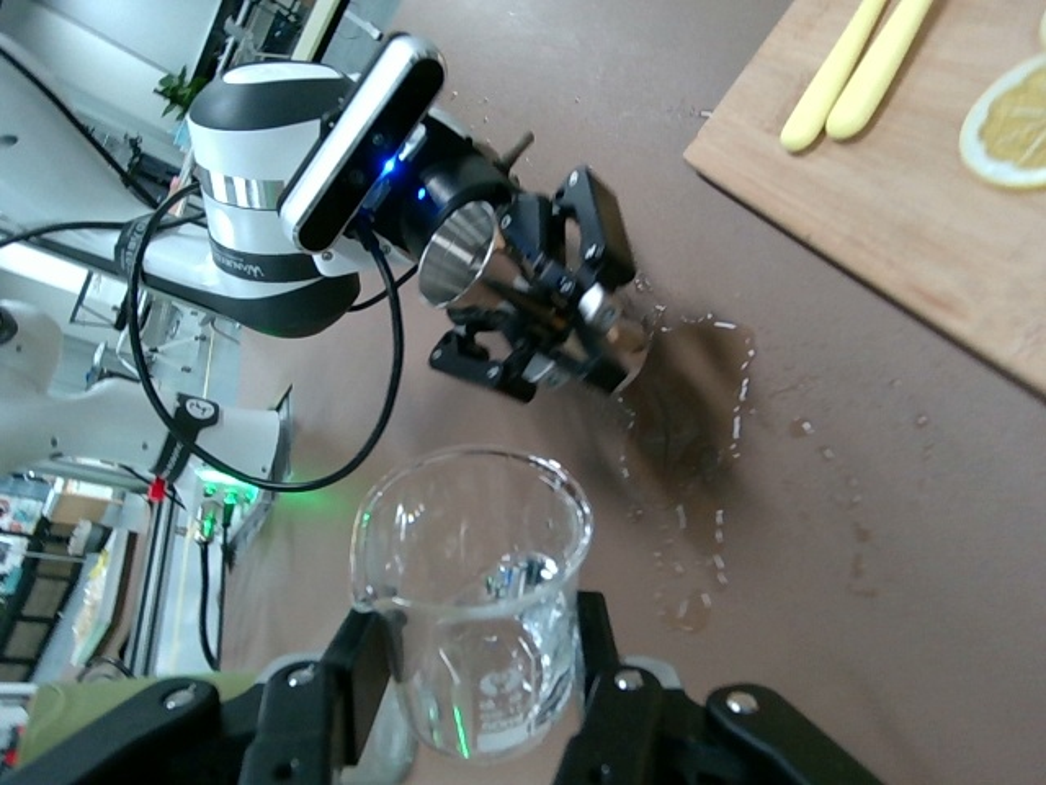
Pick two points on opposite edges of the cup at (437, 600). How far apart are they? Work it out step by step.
True span ≈ 5.1 cm
Edges: (354, 594), (574, 610)
Apparent span = √((574 − 354)² + (610 − 594)²) = 221 px
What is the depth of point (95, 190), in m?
0.410
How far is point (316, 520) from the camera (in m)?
0.738
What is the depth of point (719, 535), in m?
0.316
